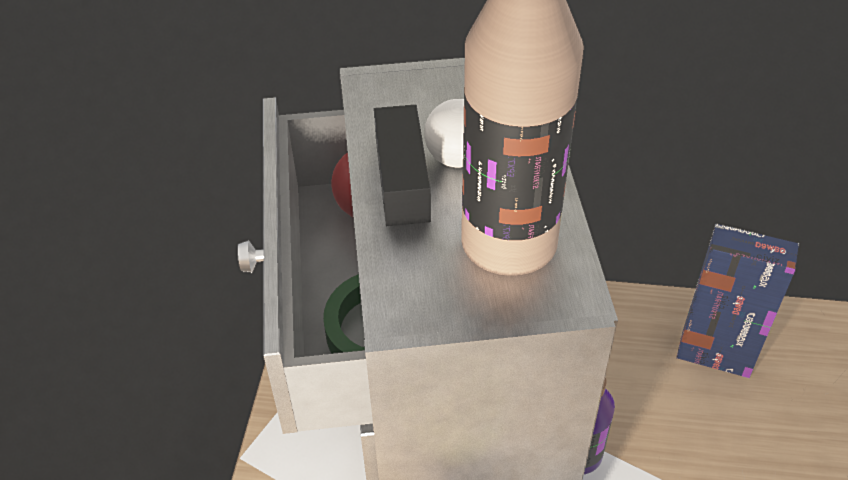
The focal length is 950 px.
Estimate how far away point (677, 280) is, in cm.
211.6
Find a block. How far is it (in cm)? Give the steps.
Location: (402, 165)
Endpoints: (379, 167), (425, 162)
Apparent span = sqrt((425 - 379)^2 + (167 - 162)^2) = 46 px
True span: about 3.7 cm
Depth = focal length * true span / apparent span = 950 * 3.7 / 46 = 76.4 cm
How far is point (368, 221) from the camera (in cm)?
76.4
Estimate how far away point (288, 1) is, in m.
2.873
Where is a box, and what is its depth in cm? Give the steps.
Location: (736, 299)
Endpoints: (696, 288), (776, 312)
Apparent span = sqrt((776 - 696)^2 + (312 - 288)^2) = 84 px
True span: about 8.7 cm
Depth = focal length * true span / apparent span = 950 * 8.7 / 84 = 98.4 cm
